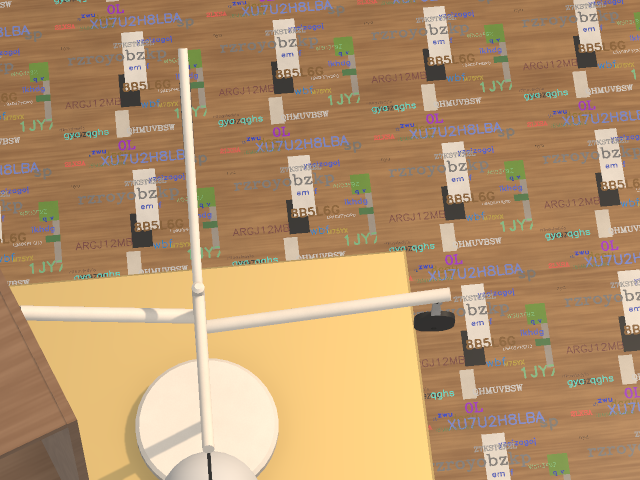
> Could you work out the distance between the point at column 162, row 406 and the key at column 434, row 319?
Straight-line distance, the point at column 162, row 406 to the key at column 434, row 319: 0.9 ft.
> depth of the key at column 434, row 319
Measured from the camera, the key at column 434, row 319 is 5.8 ft away.
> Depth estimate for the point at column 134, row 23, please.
The picture puts the point at column 134, row 23 at a depth of 9.9 ft.
